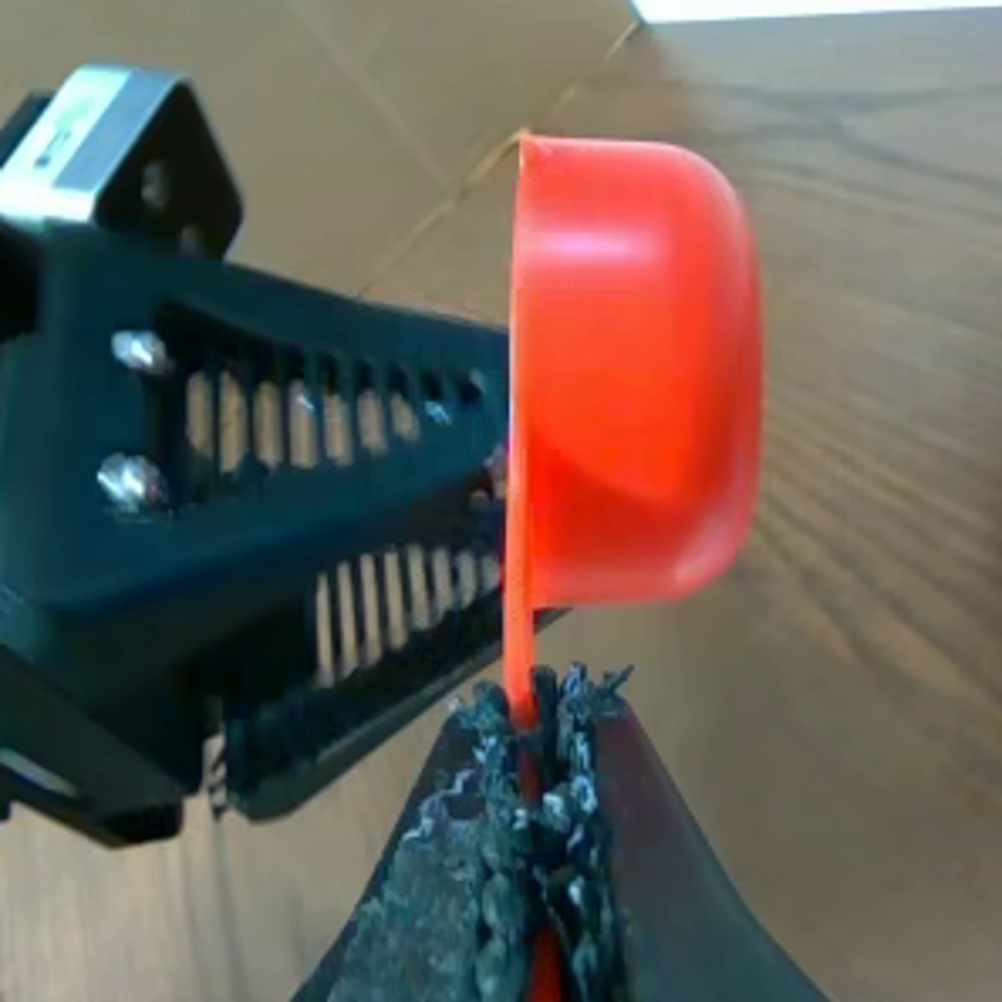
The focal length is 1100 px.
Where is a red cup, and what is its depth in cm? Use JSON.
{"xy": [632, 369], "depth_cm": 10.1}
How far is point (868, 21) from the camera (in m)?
0.685
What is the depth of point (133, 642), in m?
0.135
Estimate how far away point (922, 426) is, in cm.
42.6
